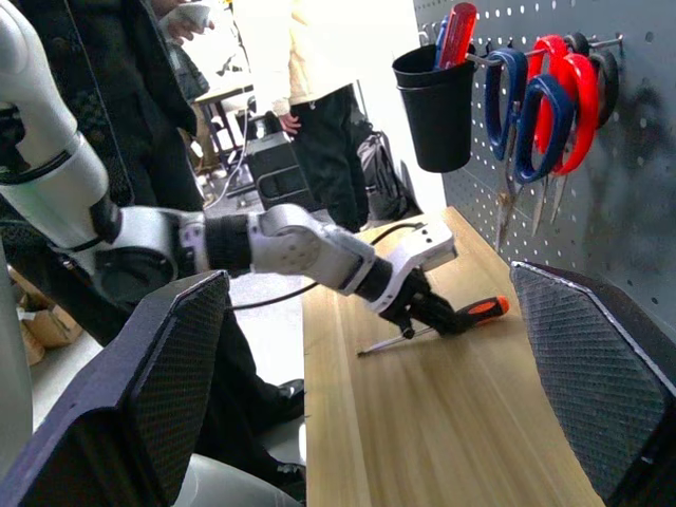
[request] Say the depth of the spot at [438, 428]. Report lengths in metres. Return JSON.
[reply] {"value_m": 0.376}
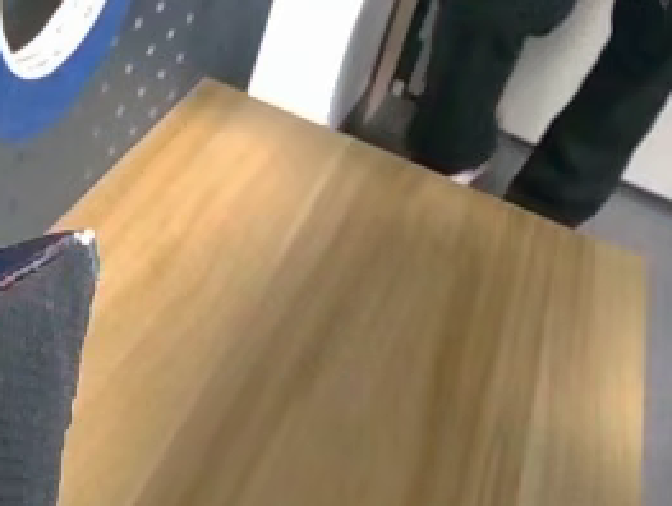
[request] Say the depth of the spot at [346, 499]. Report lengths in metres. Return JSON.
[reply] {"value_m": 0.393}
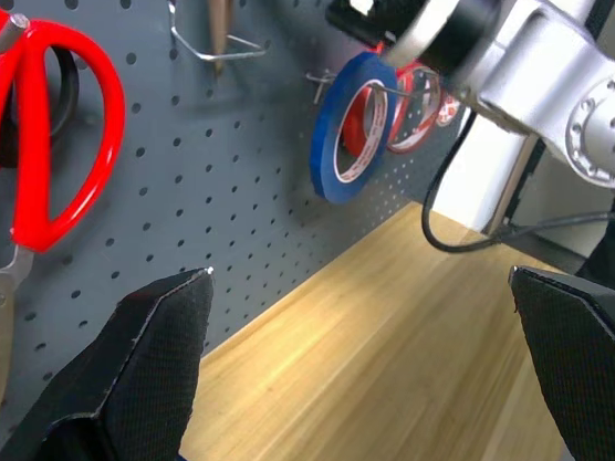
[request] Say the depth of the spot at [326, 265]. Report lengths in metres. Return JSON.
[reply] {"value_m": 0.503}
